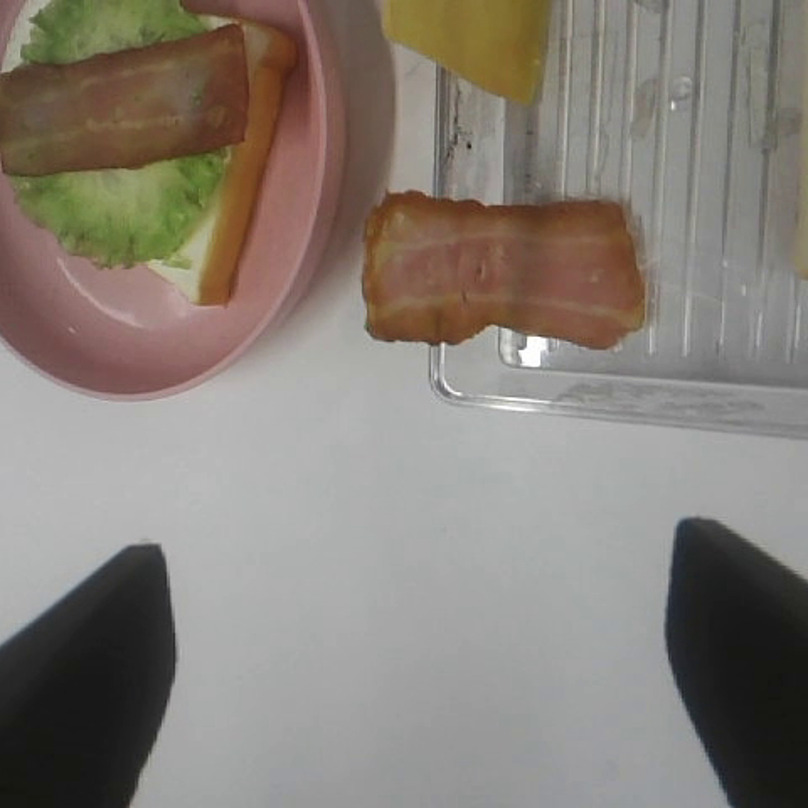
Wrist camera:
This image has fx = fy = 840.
Seen in this image, does the gripper lie left or right of the pinched strip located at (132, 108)?
right
Does going left move the gripper toward the plate located at (110, 332)?
yep
Is a 0.5 m forward movement of the gripper going to undershoot the plate located at (110, 332) with the fingertips?
nope
vertically in the picture, does the plate located at (110, 332) go down or up to reach the pinched strip?
up
